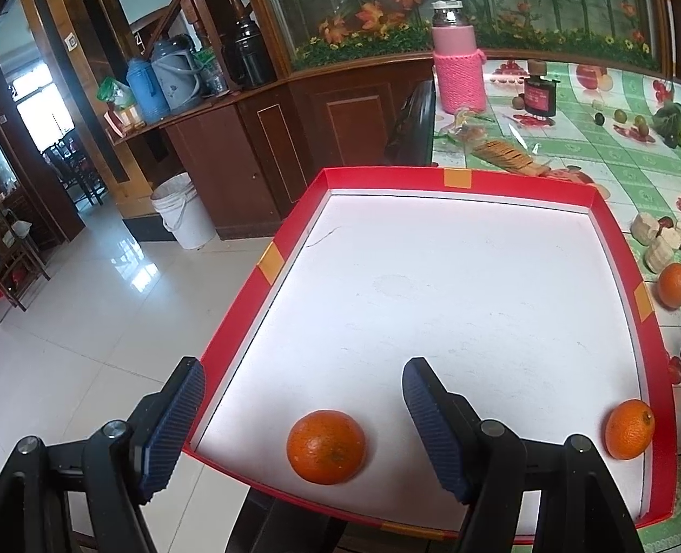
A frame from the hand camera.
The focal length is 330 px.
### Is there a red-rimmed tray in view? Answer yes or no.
Yes

